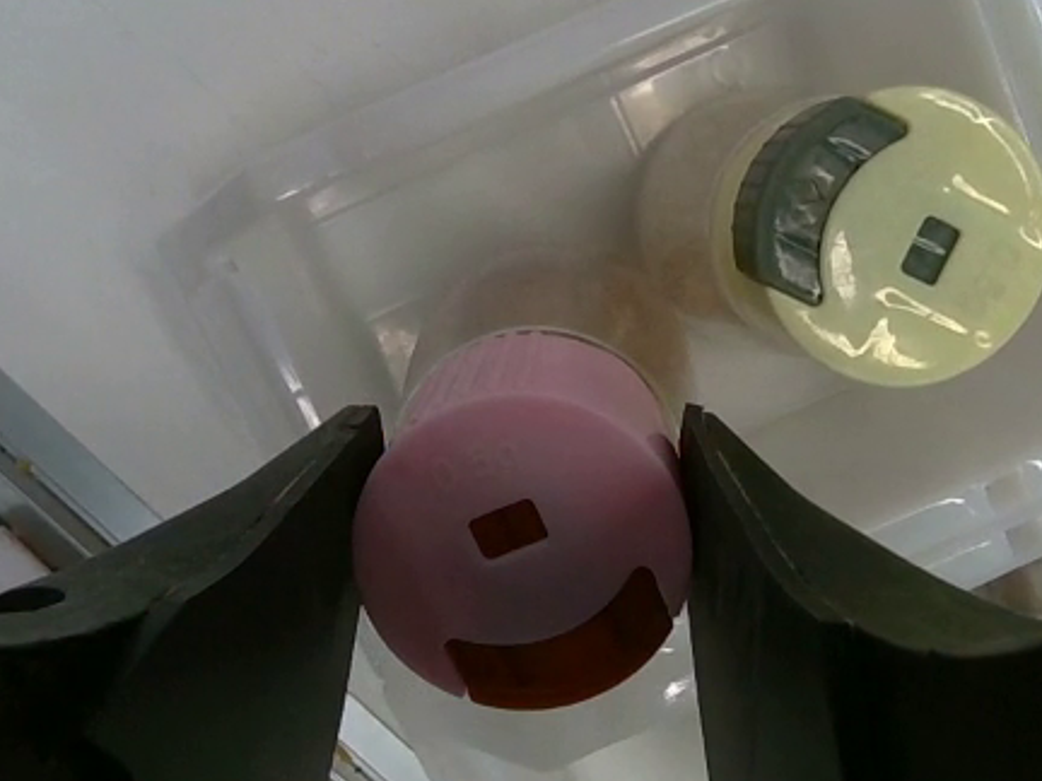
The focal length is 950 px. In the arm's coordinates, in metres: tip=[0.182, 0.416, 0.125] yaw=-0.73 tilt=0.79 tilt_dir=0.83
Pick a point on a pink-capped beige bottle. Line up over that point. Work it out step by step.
Pink-capped beige bottle: at (524, 570)
Where the gripper would land: (530, 435)
Offset right in the image: about -0.001 m
Offset up in the image: about -0.013 m
Image right, in the arm's axes = (cos(yaw), sin(yaw)) = (cos(-0.73), sin(-0.73)) = (0.745, -0.667)
Image up, in the arm's axes = (-sin(yaw), cos(yaw)) = (0.667, 0.745)
Move = offset right * image right + offset up * image up = -0.001 * (0.745, -0.667) + (-0.013) * (0.667, 0.745) = (-0.009, -0.009) m
Target = tip + move = (0.182, 0.416) + (-0.009, -0.009) = (0.173, 0.407) m
Distance to move = sqrt((-0.009)^2 + (-0.009)^2) = 0.013 m
Lined up before moving (within 0.02 m)? 0.013 < 0.02, so yes
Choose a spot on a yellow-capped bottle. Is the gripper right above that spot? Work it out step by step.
Yellow-capped bottle: at (896, 232)
Where the gripper would land: (530, 435)
Offset right in the image: about 0.056 m
Offset up in the image: about 0.032 m
Image right, in the arm's axes = (cos(yaw), sin(yaw)) = (cos(-0.73), sin(-0.73)) = (0.745, -0.667)
Image up, in the arm's axes = (-sin(yaw), cos(yaw)) = (0.667, 0.745)
Move = offset right * image right + offset up * image up = 0.056 * (0.745, -0.667) + 0.032 * (0.667, 0.745) = (0.063, -0.014) m
Target = tip + move = (0.182, 0.416) + (0.063, -0.014) = (0.245, 0.402) m
Distance to move = sqrt(0.063^2 + (-0.014)^2) = 0.065 m
Lined up (within 0.02 m)? 0.065 >= 0.02, so no
